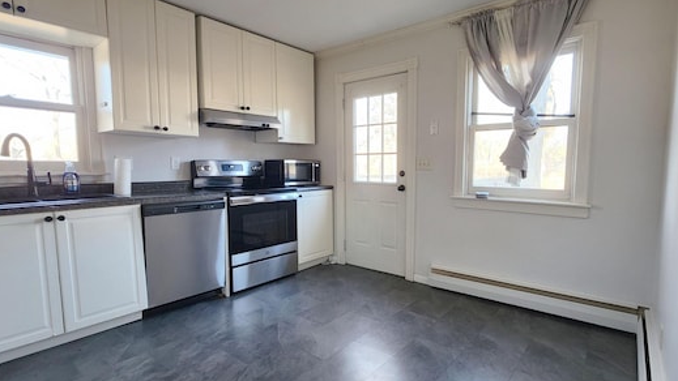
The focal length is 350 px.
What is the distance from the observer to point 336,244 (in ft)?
13.3

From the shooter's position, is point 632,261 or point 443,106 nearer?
point 632,261

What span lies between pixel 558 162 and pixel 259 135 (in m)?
2.87

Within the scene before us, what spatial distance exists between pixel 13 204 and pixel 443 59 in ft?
10.6

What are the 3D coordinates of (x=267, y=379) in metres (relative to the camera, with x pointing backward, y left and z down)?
(-1.91, 0.38, 1.02)

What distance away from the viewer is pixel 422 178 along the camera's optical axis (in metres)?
3.30

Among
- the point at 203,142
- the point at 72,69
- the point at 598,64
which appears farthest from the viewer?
the point at 203,142

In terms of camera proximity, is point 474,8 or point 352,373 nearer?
point 352,373

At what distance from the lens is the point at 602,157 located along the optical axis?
2.32 metres

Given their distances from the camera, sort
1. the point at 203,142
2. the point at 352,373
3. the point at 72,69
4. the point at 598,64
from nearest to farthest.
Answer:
the point at 352,373
the point at 598,64
the point at 72,69
the point at 203,142

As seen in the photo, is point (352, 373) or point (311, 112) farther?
point (311, 112)

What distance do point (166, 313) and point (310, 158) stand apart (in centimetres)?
224

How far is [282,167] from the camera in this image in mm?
3728

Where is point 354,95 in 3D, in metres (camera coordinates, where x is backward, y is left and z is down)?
(-3.83, -0.18, -1.01)

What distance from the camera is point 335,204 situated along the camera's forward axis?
13.3 feet

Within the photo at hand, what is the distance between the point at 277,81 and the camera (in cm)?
372

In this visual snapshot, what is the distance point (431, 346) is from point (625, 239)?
1505mm

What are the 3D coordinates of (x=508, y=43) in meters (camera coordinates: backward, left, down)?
(-2.67, -1.31, -1.13)

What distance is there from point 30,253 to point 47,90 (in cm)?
126

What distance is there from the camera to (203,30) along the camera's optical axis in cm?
313

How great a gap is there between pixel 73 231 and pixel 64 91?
1.16m

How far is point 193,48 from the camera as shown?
3093 mm

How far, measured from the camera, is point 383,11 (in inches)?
117
